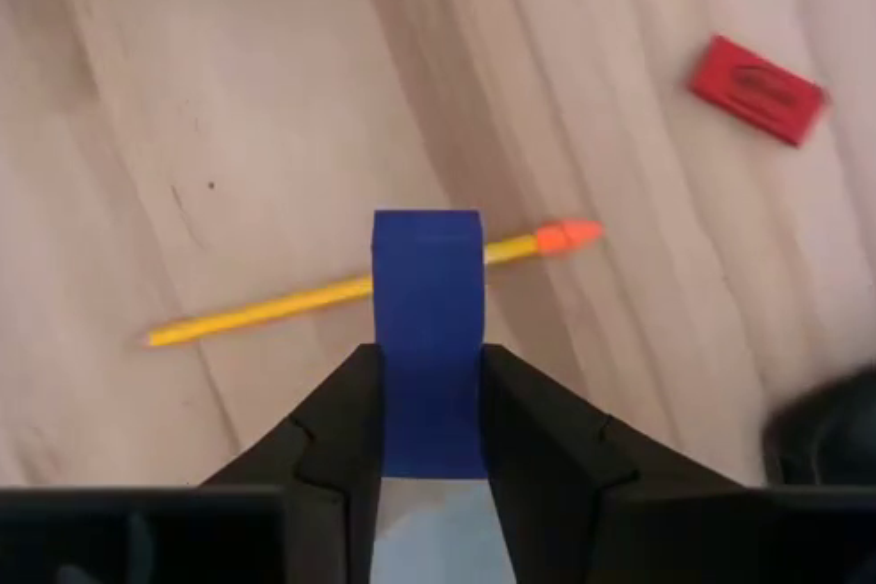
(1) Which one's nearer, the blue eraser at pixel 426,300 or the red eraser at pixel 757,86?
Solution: blue eraser
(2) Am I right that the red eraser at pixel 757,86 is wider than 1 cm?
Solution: Yes.
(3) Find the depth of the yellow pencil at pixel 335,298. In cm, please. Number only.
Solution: 22.5
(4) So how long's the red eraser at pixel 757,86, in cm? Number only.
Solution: 4.9
